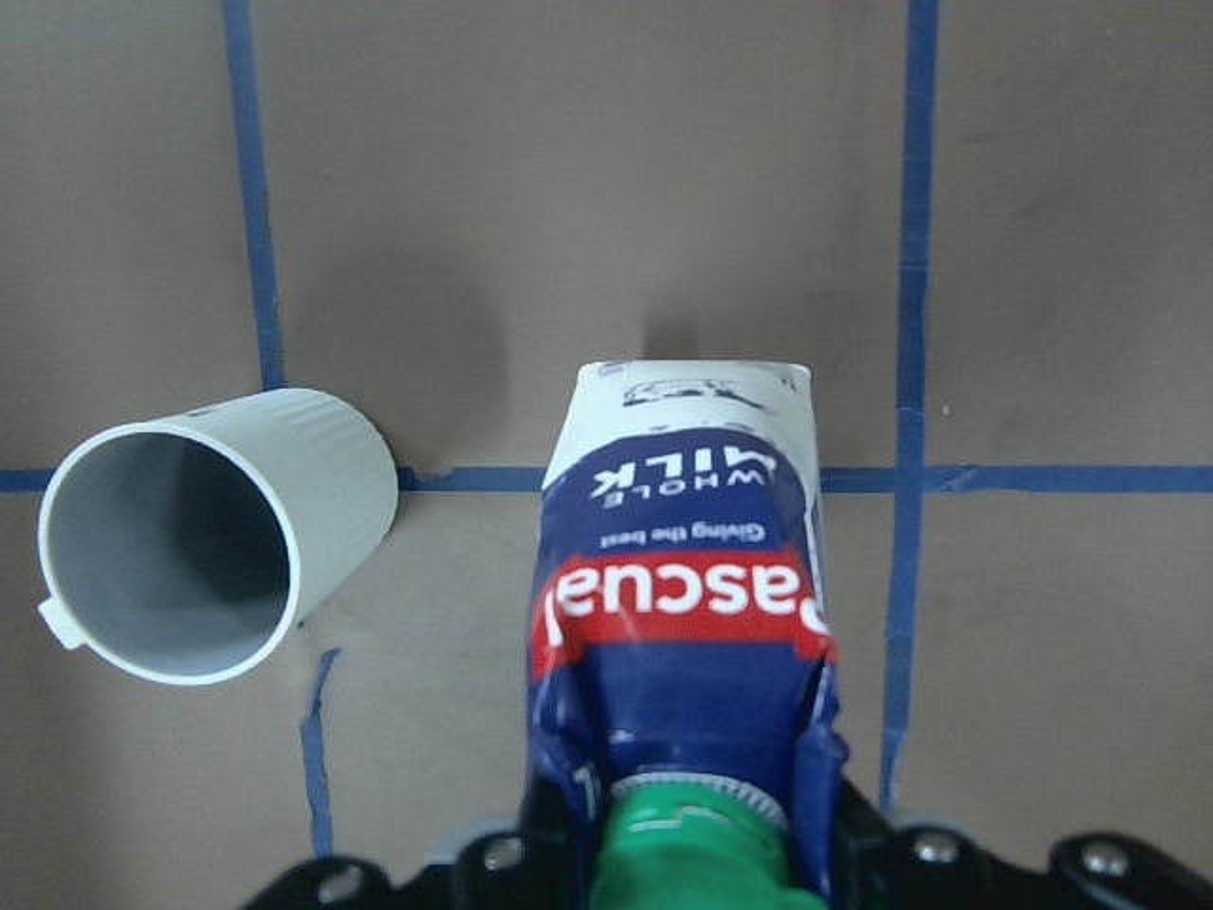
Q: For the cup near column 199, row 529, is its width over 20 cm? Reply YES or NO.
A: NO
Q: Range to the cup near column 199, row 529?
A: About 336 mm from the camera.
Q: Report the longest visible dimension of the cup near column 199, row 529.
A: Best guess, 115 mm.
